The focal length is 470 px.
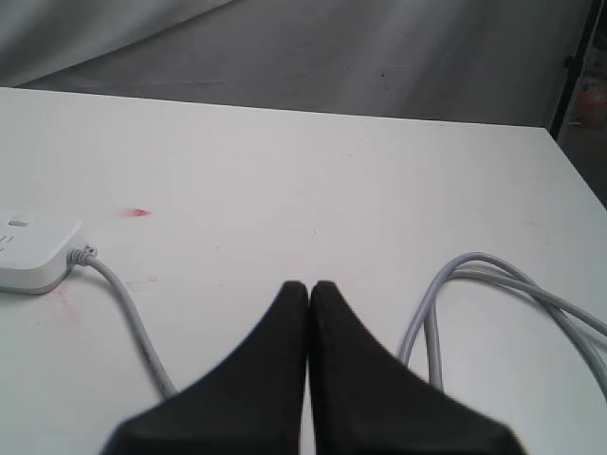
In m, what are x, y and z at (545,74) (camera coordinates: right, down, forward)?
(0.636, -0.352, 1.235)

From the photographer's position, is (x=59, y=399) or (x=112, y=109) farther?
(x=112, y=109)

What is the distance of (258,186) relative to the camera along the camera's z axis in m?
0.520

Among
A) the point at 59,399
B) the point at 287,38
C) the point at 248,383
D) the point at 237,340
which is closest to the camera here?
the point at 248,383

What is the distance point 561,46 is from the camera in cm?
119.3

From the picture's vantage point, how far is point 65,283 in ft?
1.237

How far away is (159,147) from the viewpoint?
588mm

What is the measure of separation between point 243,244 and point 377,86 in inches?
37.13

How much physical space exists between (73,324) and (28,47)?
1.105 metres

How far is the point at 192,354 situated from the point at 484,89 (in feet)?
3.843

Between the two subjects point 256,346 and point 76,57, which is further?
point 76,57

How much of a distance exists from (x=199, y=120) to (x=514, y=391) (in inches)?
20.35

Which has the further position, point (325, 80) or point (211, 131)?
point (325, 80)

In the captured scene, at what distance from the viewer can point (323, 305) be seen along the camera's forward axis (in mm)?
101

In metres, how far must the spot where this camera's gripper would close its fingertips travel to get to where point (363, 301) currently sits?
0.262

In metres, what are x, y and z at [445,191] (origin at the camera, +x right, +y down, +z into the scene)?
(0.160, -0.019, 0.526)

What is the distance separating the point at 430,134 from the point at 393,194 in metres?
0.187

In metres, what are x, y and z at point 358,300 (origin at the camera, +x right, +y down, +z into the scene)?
(0.045, 0.074, 0.376)

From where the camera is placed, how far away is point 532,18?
1160 millimetres

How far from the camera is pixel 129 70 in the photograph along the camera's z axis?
1.247 meters

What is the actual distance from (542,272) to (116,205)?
0.409m

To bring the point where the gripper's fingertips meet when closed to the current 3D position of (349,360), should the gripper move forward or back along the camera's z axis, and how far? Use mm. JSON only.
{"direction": "back", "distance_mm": 42}

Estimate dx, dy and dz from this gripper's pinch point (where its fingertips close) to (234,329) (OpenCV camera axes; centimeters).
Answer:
(-5.2, 5.5, 22.6)

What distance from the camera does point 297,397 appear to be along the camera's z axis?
66mm

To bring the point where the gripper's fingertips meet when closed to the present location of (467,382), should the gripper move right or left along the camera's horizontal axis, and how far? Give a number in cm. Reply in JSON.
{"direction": "right", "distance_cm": 10.9}

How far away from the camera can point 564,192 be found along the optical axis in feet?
1.756

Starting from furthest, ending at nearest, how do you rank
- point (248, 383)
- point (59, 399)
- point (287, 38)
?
point (287, 38) > point (59, 399) > point (248, 383)
